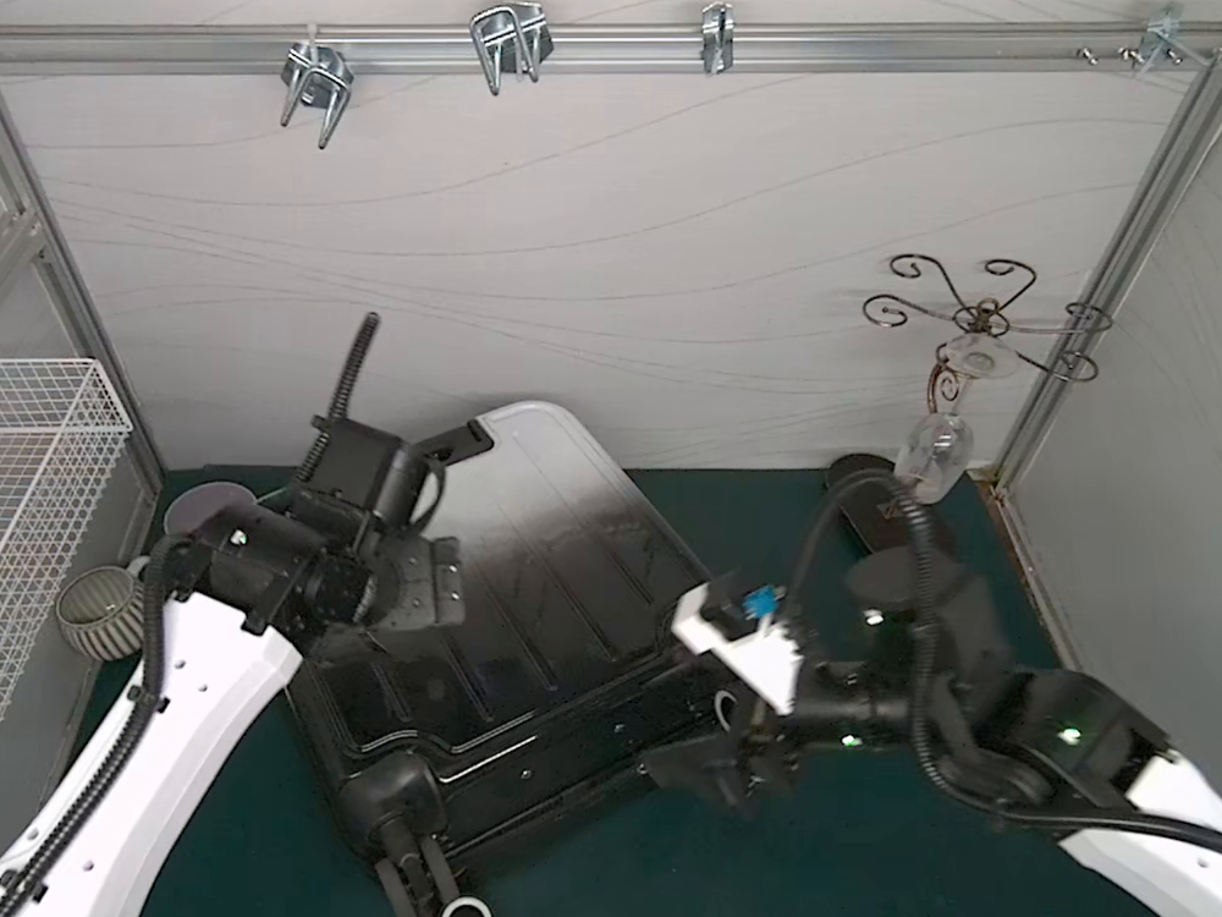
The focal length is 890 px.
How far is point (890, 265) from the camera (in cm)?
100.8
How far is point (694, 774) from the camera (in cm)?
56.8
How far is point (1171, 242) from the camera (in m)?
0.96
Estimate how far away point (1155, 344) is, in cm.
99.0
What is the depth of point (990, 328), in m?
0.95
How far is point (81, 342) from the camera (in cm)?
105.3
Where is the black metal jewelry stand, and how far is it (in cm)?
(873, 503), 118.5 cm
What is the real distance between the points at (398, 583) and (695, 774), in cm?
23.8
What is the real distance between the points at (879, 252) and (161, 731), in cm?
92.5
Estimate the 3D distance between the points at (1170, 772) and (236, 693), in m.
0.48
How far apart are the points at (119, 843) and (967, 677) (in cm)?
43.9
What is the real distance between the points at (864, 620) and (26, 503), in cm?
59.5
